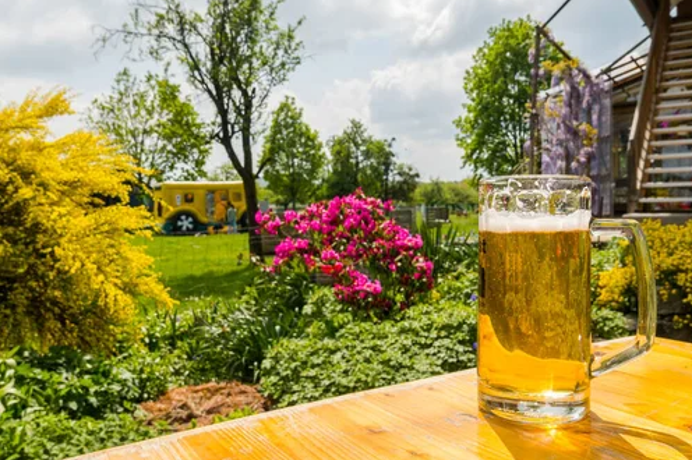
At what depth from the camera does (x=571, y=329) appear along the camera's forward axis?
2.49 ft

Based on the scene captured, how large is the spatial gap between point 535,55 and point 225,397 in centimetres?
884

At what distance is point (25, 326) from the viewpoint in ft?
13.6

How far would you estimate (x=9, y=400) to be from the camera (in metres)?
2.94

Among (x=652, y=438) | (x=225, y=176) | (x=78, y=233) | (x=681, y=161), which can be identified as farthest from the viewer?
(x=225, y=176)

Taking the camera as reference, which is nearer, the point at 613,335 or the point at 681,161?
the point at 613,335

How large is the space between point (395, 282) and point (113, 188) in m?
2.51

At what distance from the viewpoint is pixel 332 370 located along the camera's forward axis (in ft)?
11.1

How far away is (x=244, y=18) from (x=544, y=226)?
14.3m

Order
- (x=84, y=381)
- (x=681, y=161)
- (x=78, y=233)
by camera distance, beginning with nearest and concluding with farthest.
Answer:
(x=84, y=381), (x=78, y=233), (x=681, y=161)

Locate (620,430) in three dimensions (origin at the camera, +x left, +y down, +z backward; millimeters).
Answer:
(-341, 249, -725)

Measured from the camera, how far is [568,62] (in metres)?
12.6

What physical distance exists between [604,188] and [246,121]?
8323mm

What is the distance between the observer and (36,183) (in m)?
4.08

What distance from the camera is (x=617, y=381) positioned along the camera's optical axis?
3.07ft

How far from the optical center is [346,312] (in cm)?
488

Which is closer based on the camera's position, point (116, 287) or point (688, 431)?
point (688, 431)

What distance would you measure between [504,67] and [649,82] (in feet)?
60.3

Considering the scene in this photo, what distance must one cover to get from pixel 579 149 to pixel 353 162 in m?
24.1

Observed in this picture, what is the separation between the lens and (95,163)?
4405 millimetres

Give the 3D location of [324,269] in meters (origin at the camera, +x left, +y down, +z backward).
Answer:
(0.19, 0.35, -5.25)

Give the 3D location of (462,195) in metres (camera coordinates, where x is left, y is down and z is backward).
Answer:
(-12.03, -3.53, -61.05)

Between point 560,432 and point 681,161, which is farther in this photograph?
point 681,161
